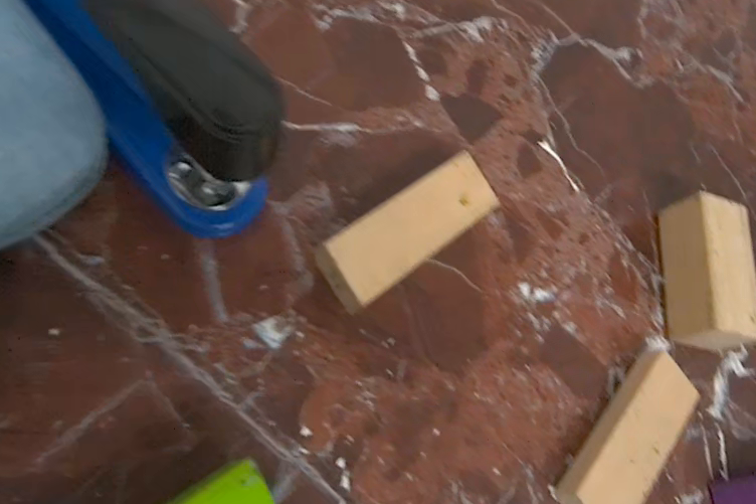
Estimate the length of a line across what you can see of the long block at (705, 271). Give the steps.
Actual size ~ 4.1 cm
Edges: (663, 278), (754, 264)
Size in pixels = sqrt((754 - 663)**2 + (278 - 264)**2) = 92 px
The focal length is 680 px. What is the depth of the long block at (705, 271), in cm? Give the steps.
Depth = focal length * actual size / size in pixels = 680 * 4.1 / 92 = 30.3 cm
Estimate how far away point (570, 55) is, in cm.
35.2
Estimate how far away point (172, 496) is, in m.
0.204
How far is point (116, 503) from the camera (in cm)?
19.7
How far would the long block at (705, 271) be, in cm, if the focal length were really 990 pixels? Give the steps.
Depth = focal length * actual size / size in pixels = 990 * 4.1 / 92 = 44.1 cm
